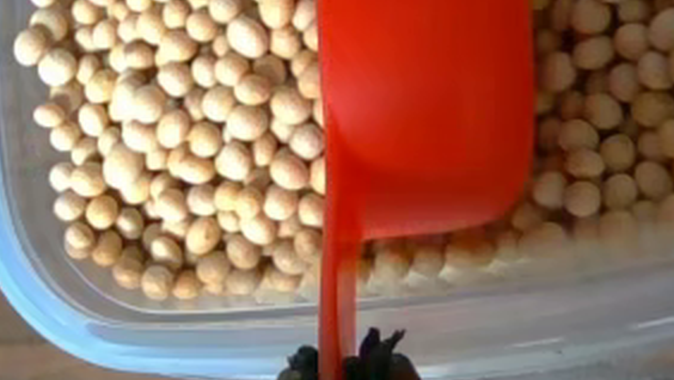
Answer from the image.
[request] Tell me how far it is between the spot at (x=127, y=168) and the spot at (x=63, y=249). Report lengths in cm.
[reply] About 2.0 cm.
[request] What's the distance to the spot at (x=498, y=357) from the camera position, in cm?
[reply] Roughly 11.6 cm from the viewpoint.
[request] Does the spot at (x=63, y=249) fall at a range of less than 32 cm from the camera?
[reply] Yes.
